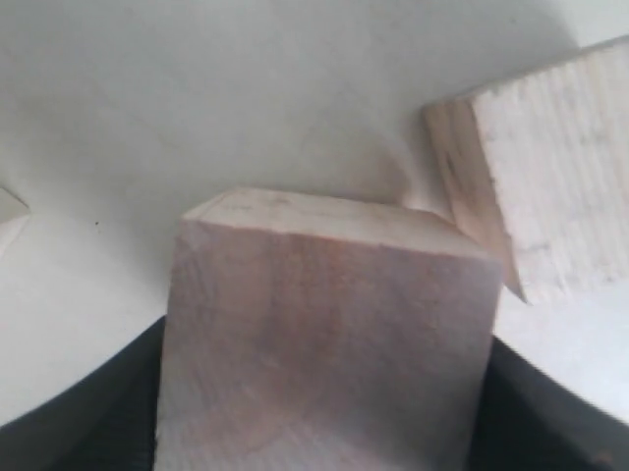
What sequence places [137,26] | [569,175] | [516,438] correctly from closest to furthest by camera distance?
[516,438] → [569,175] → [137,26]

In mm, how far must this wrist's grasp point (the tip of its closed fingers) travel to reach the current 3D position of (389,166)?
63

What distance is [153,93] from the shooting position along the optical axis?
148mm

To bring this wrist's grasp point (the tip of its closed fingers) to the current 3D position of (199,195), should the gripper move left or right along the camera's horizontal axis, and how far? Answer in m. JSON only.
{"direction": "left", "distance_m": 0.036}

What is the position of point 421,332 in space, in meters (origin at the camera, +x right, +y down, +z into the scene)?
(0.020, 0.022, 0.089)

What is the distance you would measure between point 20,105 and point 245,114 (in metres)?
0.068

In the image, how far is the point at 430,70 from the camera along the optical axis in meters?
0.148

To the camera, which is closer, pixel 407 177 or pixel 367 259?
pixel 367 259

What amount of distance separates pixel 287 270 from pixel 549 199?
5.9 cm

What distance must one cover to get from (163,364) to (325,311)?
3.2 centimetres

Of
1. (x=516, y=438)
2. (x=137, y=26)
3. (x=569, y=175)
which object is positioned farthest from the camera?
(x=137, y=26)

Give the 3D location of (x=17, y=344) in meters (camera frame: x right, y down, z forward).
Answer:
(-0.102, 0.045, 0.168)

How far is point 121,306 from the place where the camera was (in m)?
0.165

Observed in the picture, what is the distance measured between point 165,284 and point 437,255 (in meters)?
0.105

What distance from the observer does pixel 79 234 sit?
159 millimetres

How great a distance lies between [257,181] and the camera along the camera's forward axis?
6.06 inches

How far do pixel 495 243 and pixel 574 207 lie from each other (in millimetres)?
19

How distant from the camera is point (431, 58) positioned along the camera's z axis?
0.147 metres

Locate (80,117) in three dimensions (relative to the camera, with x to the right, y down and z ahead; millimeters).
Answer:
(-71, -30, 150)

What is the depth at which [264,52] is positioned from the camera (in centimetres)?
14.6

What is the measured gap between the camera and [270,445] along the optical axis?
0.301ft

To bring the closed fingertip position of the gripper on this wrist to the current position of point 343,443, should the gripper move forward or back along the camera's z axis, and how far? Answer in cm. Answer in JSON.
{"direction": "back", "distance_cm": 2.8}

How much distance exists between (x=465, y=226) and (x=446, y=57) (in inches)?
2.02

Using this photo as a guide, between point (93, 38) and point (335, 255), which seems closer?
point (335, 255)

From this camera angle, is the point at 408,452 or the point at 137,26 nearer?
the point at 408,452

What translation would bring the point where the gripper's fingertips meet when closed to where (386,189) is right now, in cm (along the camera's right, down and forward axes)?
(2.4, -4.0, 3.6)

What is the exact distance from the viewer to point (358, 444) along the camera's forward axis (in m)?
0.092
